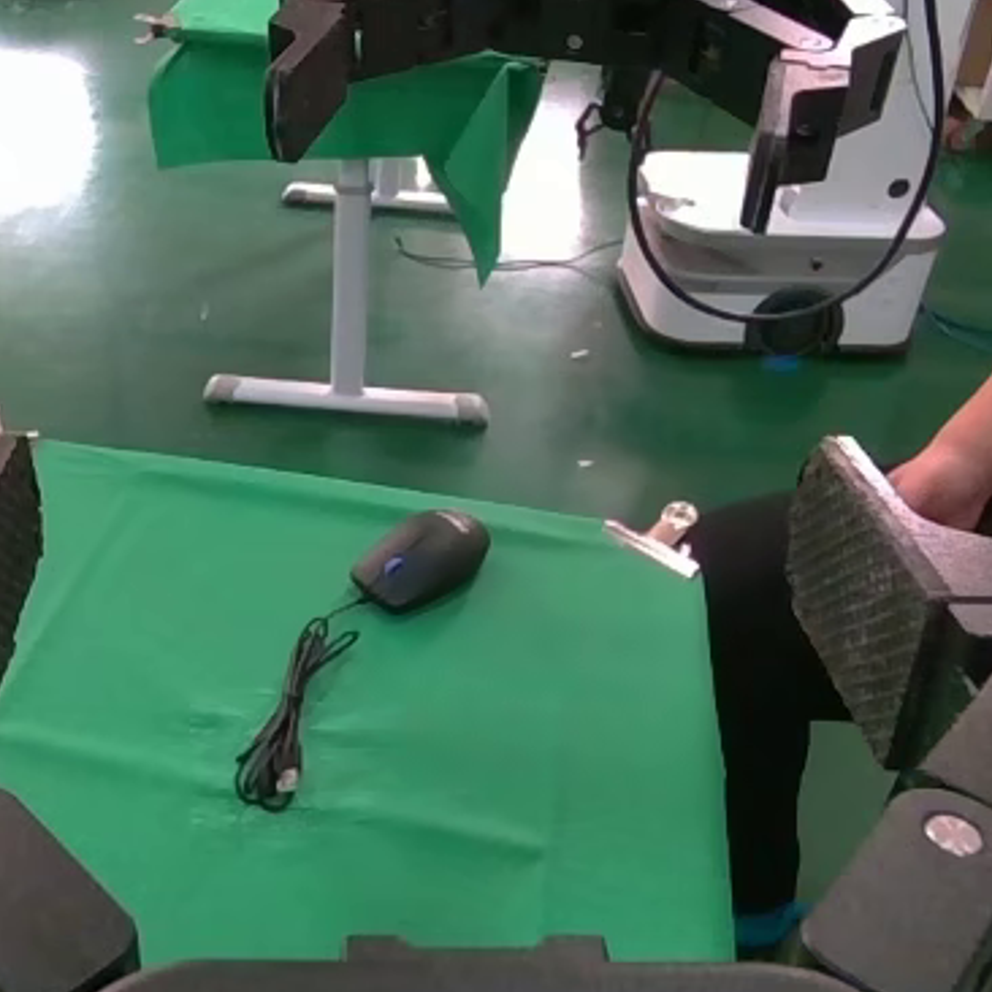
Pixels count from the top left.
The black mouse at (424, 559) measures 6 cm across.
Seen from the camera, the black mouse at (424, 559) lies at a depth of 82 cm.
